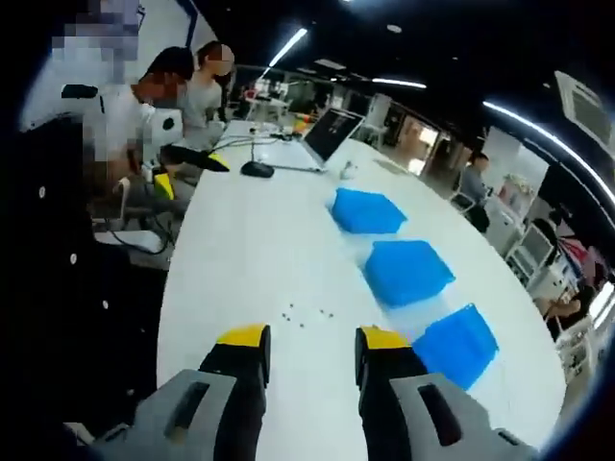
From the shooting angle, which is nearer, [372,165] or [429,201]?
[429,201]

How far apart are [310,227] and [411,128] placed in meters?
4.76

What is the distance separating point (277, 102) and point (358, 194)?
17.696ft

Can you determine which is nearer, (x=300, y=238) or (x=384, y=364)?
(x=384, y=364)

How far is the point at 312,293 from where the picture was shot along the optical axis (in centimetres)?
29.9

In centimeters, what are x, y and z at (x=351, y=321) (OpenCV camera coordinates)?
(5.8, 13.0, 27.4)

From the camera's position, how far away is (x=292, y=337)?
23.4cm

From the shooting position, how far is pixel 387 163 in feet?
3.93

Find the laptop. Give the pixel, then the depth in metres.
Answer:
(332,134), 0.720 metres

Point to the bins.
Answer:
(368, 211)

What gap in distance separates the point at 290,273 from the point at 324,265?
0.214 ft

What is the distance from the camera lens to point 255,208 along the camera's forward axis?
1.411ft

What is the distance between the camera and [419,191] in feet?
3.01

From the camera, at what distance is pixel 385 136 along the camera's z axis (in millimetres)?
4262

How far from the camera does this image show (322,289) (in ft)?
1.01

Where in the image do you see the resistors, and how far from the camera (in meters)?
(302, 325), 0.252 meters

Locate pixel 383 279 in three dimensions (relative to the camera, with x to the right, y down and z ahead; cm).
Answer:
(12.3, 8.1, 32.4)

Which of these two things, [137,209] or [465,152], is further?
[465,152]

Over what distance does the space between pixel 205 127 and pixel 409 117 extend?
172.37 inches

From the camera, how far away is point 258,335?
0.293 feet
